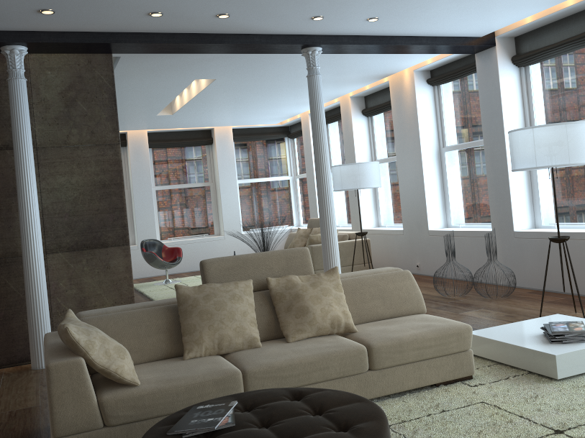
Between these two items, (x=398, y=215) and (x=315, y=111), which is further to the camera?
(x=398, y=215)

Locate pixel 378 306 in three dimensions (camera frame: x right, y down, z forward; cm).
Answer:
(60, 61, 449)

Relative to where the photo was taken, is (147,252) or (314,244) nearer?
(314,244)

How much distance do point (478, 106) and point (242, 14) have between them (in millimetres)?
4086

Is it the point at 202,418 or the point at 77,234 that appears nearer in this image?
the point at 202,418

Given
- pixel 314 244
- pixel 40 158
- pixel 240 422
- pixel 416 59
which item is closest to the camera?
pixel 240 422

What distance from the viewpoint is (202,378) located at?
11.5 ft

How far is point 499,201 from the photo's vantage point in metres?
7.75

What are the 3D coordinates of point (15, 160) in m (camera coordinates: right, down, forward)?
(-2.48, -0.53, 5.73)

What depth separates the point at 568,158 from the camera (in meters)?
5.36

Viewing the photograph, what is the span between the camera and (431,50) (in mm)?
7450

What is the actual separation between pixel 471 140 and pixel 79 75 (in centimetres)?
519

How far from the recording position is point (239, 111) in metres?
11.5

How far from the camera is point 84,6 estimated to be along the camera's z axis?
200 inches

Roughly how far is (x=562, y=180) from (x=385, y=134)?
401cm

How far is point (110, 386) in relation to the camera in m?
3.44

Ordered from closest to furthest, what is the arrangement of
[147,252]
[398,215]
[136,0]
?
1. [136,0]
2. [398,215]
3. [147,252]

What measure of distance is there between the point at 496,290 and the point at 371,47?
2.99 meters

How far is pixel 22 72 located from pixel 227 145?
805cm

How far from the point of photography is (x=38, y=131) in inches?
238

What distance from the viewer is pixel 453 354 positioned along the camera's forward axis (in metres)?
4.10

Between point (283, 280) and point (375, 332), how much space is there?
27.8 inches

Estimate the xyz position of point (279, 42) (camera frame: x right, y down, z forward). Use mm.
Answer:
(-133, -1808, 6485)
